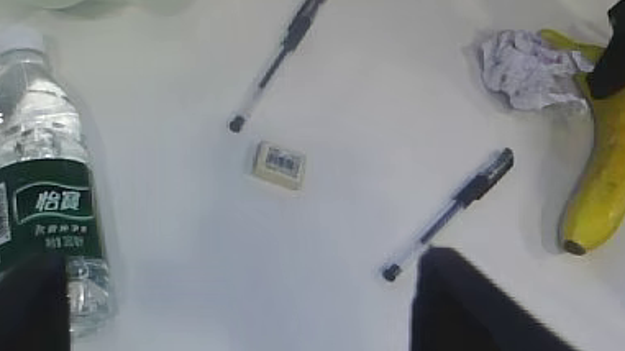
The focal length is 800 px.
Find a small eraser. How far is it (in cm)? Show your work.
Pixel: (279, 166)
Edges: (254, 157), (304, 174)
Span in the image = sqrt((304 - 254)**2 + (174 - 157)**2) = 53 px
Actual span ~ 3.4 cm
Depth = focal length * actual span / span in the image = 800 * 3.4 / 53 = 51.3 cm
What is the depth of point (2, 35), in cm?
46.4
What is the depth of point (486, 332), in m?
0.092
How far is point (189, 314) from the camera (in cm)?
45.7
